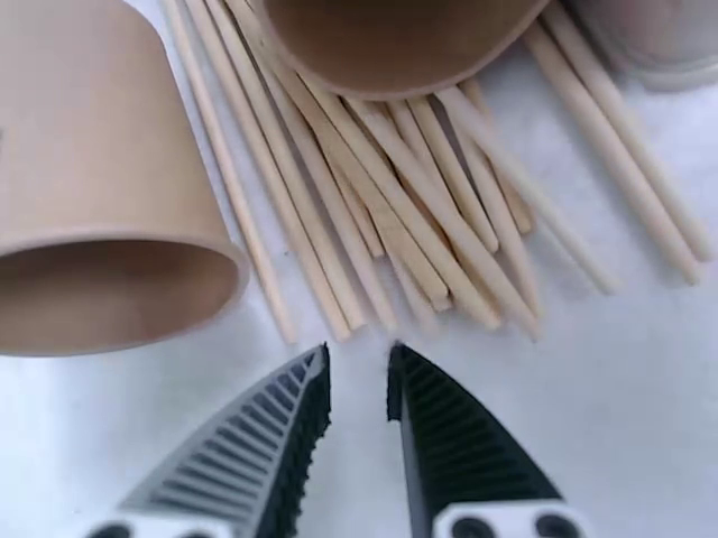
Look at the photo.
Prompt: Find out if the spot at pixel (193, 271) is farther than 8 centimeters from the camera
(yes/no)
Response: yes

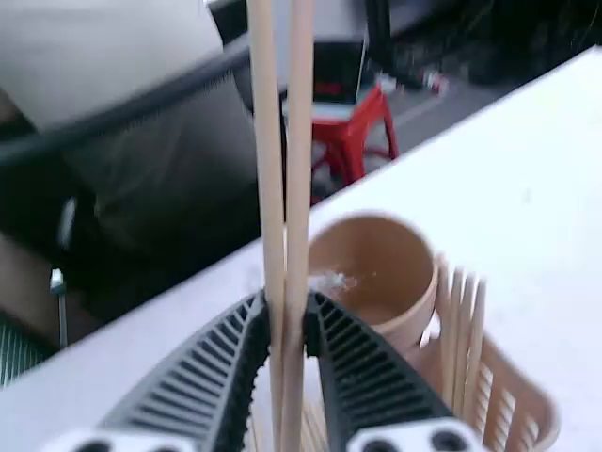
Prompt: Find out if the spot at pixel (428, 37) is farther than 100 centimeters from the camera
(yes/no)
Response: yes

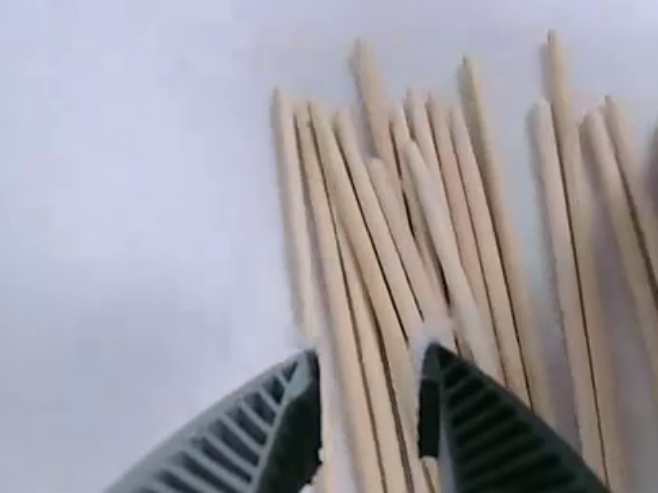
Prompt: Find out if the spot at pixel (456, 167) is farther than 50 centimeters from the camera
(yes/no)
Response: no

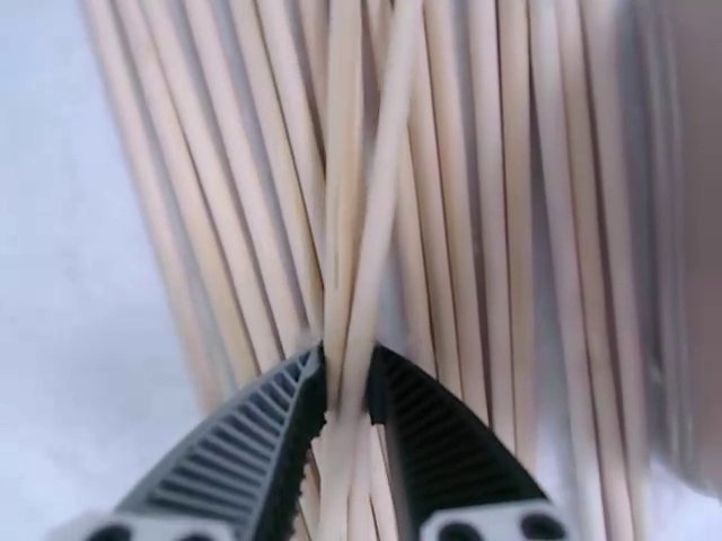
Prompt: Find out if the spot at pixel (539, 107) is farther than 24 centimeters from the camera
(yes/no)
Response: no

